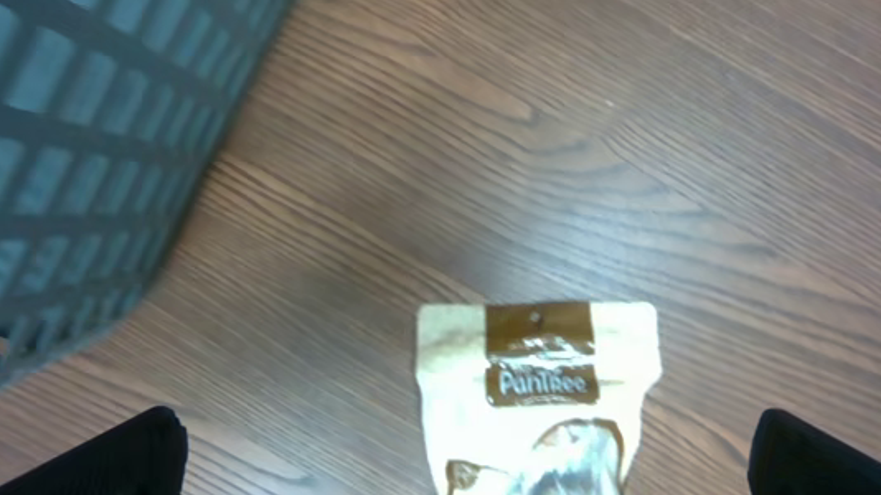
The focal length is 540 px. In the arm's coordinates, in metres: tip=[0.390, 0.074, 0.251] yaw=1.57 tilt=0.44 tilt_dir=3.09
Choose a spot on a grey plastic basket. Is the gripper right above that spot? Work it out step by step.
Grey plastic basket: at (101, 43)
Where the gripper would land: (449, 293)
Error right in the picture ≈ -0.122 m
Error up in the picture ≈ 0.102 m
Picture right, in the arm's axes = (cos(yaw), sin(yaw)) = (cos(1.57), sin(1.57)) = (0.001, 1.000)
Picture up, in the arm's axes = (-sin(yaw), cos(yaw)) = (-1.000, 0.001)
Move = error right * picture right + error up * picture up = -0.122 * (0.001, 1.000) + 0.102 * (-1.000, 0.001) = (-0.102, -0.122) m
Target = tip + move = (0.390, 0.074) + (-0.102, -0.122) = (0.288, -0.048) m
Distance to move = sqrt((-0.102)^2 + (-0.122)^2) = 0.159 m
Lined up (within 0.02 m)? 0.159 >= 0.02, so no
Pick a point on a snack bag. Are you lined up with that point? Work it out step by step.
Snack bag: at (537, 372)
Where the gripper would land: (449, 293)
Error right in the picture ≈ 0.056 m
Error up in the picture ≈ -0.049 m
Picture right, in the arm's axes = (cos(yaw), sin(yaw)) = (cos(1.57), sin(1.57)) = (0.001, 1.000)
Picture up, in the arm's axes = (-sin(yaw), cos(yaw)) = (-1.000, 0.001)
Move = error right * picture right + error up * picture up = 0.056 * (0.001, 1.000) + (-0.049) * (-1.000, 0.001) = (0.049, 0.056) m
Target = tip + move = (0.390, 0.074) + (0.049, 0.056) = (0.439, 0.130) m
Distance to move = sqrt(0.049^2 + 0.056^2) = 0.074 m
Lined up (within 0.02 m)? 0.074 >= 0.02, so no
